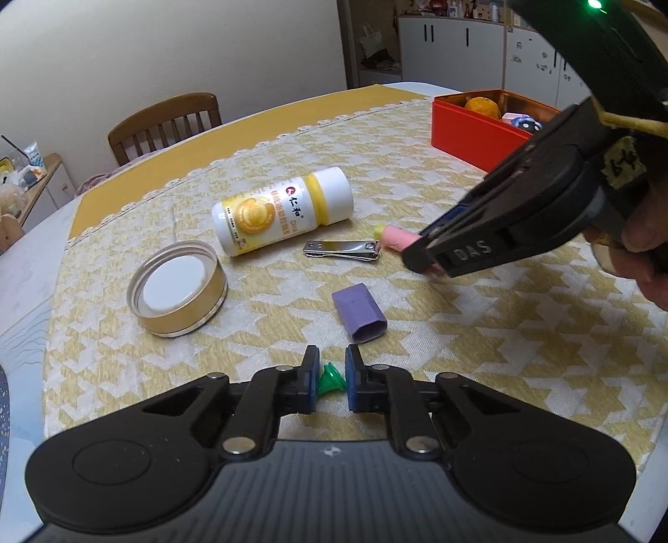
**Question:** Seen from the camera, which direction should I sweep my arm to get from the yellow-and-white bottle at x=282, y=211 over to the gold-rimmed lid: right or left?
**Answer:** Left.

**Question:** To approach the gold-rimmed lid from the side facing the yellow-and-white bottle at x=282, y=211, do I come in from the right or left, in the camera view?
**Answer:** Right.

